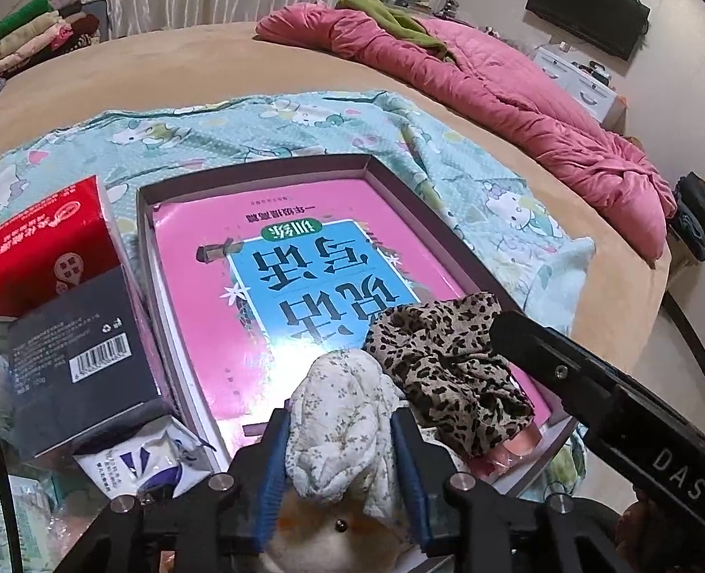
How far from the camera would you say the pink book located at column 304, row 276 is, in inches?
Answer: 9.3 inches
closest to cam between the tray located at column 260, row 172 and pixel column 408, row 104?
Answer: the tray located at column 260, row 172
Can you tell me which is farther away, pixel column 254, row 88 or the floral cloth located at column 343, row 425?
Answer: pixel column 254, row 88
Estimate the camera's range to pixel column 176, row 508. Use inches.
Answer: 2.4 inches
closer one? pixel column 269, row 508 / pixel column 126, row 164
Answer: pixel column 269, row 508
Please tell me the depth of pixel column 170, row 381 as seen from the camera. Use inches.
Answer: 5.3 inches
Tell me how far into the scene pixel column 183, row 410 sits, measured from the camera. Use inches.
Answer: 5.1 inches
